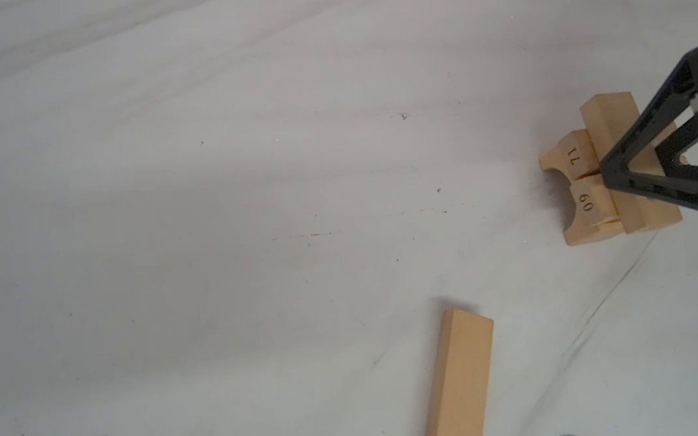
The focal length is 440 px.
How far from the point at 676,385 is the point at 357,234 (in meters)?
0.21

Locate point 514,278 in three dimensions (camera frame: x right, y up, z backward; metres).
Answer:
(0.101, -0.035, -0.275)

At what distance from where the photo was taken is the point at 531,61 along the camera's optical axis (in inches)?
13.15

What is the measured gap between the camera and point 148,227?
239 mm

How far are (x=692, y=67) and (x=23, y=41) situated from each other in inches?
13.48

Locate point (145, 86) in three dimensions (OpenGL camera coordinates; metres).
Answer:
(-0.124, 0.075, -0.265)

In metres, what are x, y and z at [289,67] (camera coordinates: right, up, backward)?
(-0.040, 0.093, -0.290)

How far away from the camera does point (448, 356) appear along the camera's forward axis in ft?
0.78

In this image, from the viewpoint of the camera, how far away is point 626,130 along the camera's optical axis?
0.25m

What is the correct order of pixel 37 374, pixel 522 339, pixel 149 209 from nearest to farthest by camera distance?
pixel 37 374
pixel 149 209
pixel 522 339

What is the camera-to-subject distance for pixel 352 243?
0.26 m

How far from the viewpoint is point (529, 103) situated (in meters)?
0.32

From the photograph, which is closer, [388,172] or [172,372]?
[172,372]

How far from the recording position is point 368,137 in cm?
28.5

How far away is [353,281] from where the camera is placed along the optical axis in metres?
0.25

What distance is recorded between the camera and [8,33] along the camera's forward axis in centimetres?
25.8

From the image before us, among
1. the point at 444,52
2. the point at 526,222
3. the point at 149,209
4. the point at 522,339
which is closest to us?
the point at 149,209

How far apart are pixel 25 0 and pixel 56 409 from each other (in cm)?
22.7

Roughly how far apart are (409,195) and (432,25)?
131mm

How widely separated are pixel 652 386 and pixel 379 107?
231 millimetres

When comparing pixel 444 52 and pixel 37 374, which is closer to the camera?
pixel 37 374

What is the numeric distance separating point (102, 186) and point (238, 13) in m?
0.14

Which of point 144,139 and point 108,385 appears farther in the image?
point 144,139
